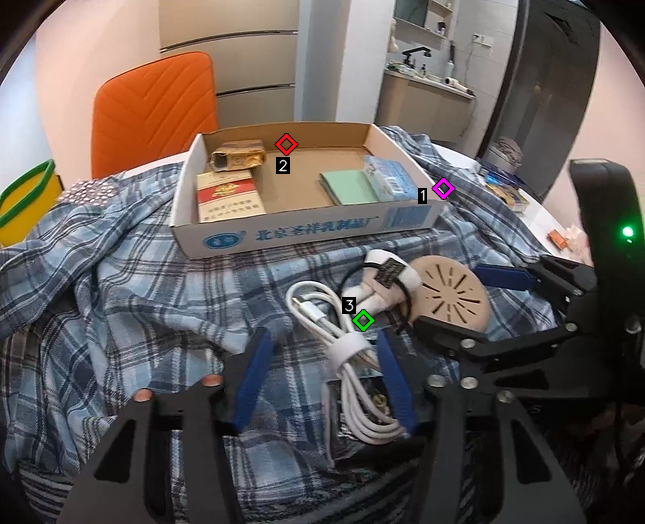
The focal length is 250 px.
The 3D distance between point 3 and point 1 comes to 21.3 cm.
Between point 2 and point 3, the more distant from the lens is point 2.
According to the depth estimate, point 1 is 26.9 cm from the camera.
